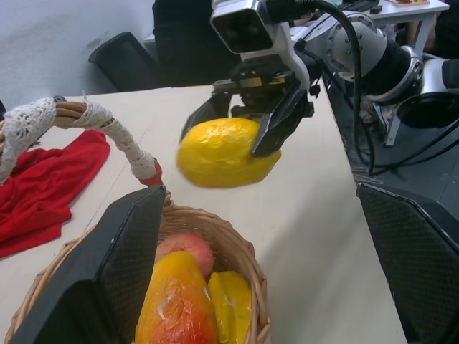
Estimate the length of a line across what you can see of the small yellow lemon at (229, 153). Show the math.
True span ~ 4.8 cm
Opposite edges: (229, 117), (229, 187)
Apparent span = 187 - 117 = 70 px
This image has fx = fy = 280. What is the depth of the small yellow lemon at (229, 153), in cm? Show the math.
Distance = focal length * true span / apparent span = 280 * 4.8 / 70 = 19.2 cm
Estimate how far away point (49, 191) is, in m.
0.461
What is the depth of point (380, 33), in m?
0.279
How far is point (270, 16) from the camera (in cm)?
18.7
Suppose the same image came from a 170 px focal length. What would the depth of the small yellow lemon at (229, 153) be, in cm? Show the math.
Distance = focal length * true span / apparent span = 170 * 4.8 / 70 = 11.7 cm
